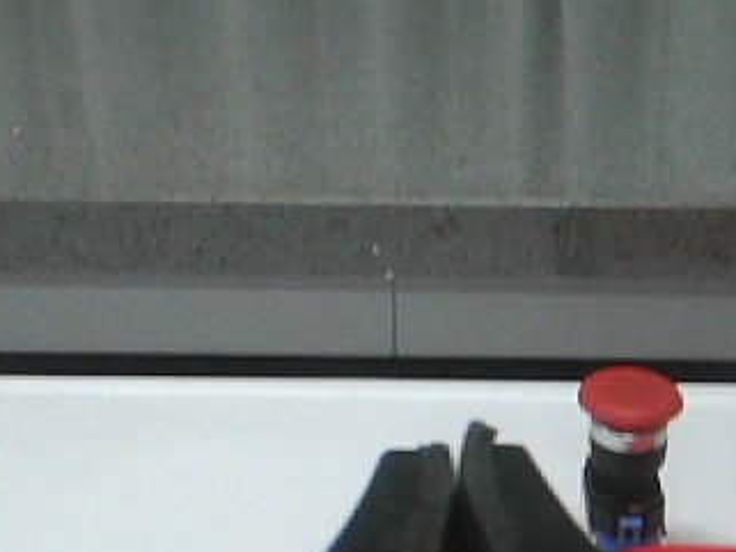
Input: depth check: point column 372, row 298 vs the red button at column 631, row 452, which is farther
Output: That's point column 372, row 298.
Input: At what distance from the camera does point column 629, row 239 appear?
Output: I'd estimate 21.2 in.
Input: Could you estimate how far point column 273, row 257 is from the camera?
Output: Around 22.2 in.
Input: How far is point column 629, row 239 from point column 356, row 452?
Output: I'd say 6.5 in.
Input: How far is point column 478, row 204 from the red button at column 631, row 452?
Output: That's roughly 6.8 in.
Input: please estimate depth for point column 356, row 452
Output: I'd estimate 20.7 in.
